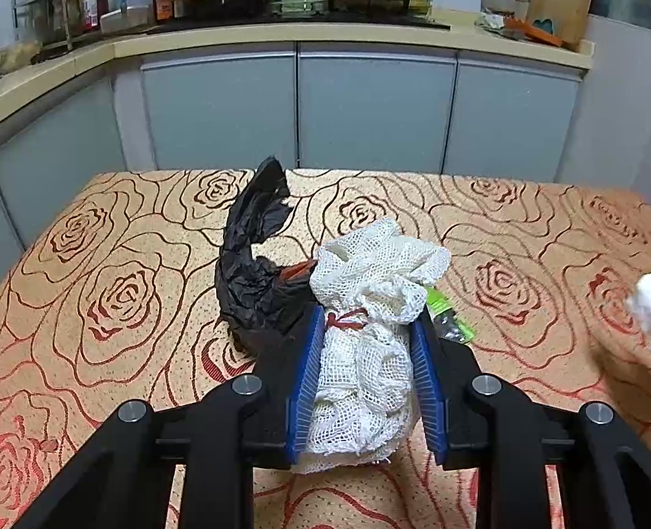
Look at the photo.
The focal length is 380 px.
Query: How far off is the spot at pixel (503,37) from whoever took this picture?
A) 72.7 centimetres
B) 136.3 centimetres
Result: A
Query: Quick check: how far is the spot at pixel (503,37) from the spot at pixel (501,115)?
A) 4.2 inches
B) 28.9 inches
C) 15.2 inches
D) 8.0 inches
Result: D
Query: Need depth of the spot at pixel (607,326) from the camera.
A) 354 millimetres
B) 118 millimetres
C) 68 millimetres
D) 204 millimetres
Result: D
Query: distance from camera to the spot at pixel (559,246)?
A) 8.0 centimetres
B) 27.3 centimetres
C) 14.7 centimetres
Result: B
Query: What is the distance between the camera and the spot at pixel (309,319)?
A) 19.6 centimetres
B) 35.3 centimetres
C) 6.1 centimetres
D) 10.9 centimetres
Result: D
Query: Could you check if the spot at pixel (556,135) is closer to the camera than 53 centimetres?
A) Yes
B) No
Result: B
